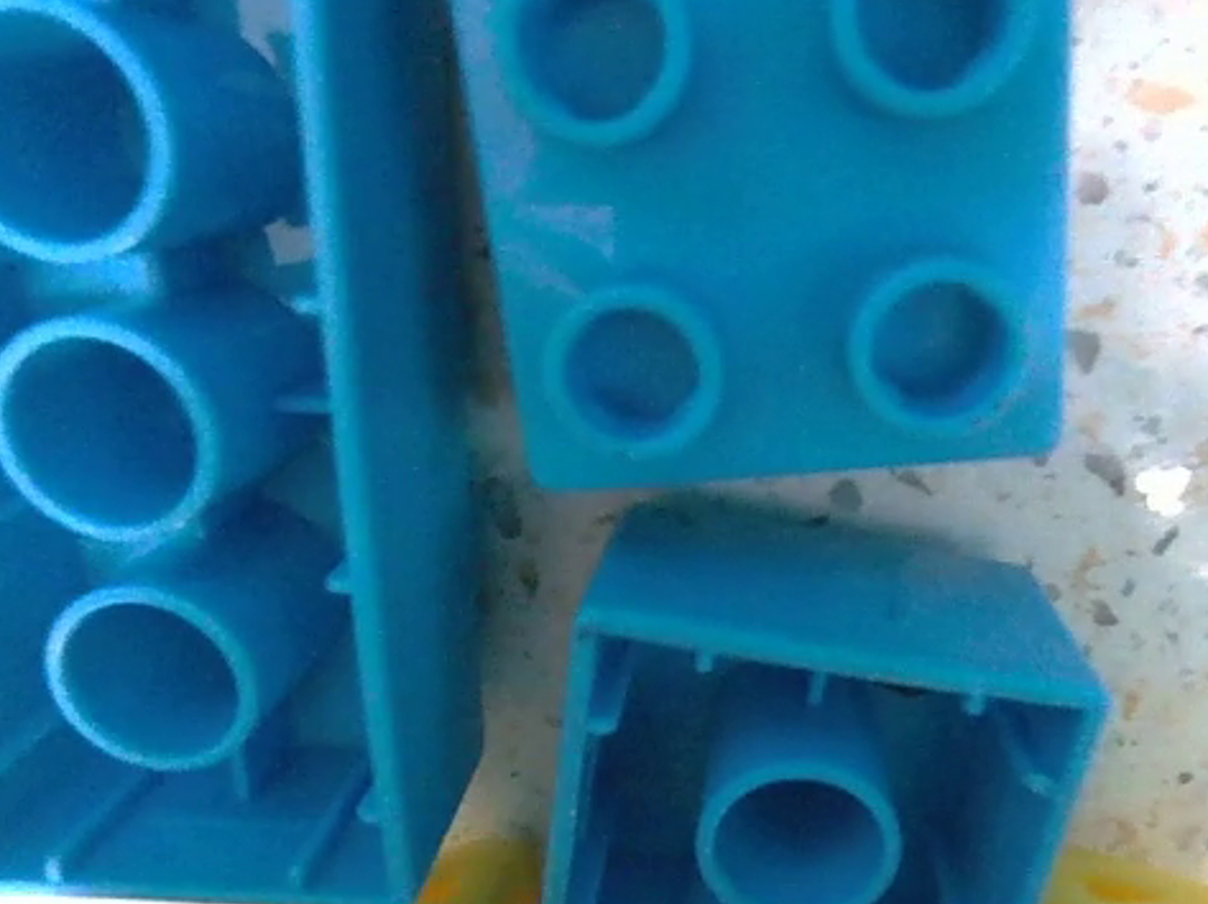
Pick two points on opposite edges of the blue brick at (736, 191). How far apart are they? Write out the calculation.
Actual span ≈ 3.1 cm
Edge pixels: (483, 191), (1066, 191)
Apparent span = 1066 - 483 = 583 px
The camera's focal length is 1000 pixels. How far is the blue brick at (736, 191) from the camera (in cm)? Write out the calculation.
Distance = focal length * actual span / apparent span = 1000 * 3.1 / 583 = 5.3 cm
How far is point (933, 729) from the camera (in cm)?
8.2
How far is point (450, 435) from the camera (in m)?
0.073
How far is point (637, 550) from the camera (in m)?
0.070
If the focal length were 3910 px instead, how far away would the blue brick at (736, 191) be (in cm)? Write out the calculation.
Distance = focal length * actual span / apparent span = 3910 * 3.1 / 583 = 20.8 cm
